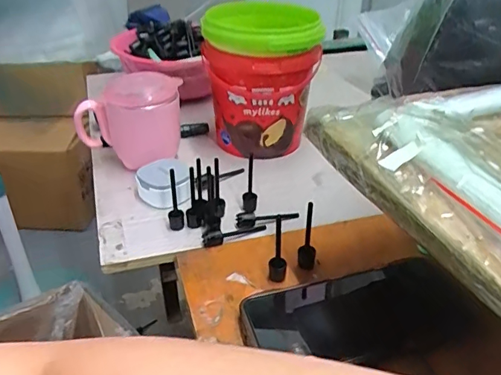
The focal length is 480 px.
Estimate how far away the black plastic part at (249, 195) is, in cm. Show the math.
Opposite edges: (250, 154), (250, 213)
True size ≈ 5.7 cm
Size in pixels = 213 − 154 = 59 px
Distance = focal length × true size ÷ size in pixels = 480 × 5.7 ÷ 59 = 46.4 cm
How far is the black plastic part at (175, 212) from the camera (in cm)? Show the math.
Opposite edges: (172, 168), (177, 231)
True size ≈ 5.7 cm
Size in pixels = √((177 − 172)² + (231 − 168)²) = 63 px
Distance = focal length × true size ÷ size in pixels = 480 × 5.7 ÷ 63 = 43.4 cm
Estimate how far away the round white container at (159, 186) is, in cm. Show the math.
Opposite edges: (135, 181), (189, 181)
True size ≈ 5.5 cm
Size in pixels = 189 − 135 = 54 px
Distance = focal length × true size ÷ size in pixels = 480 × 5.5 ÷ 54 = 48.9 cm
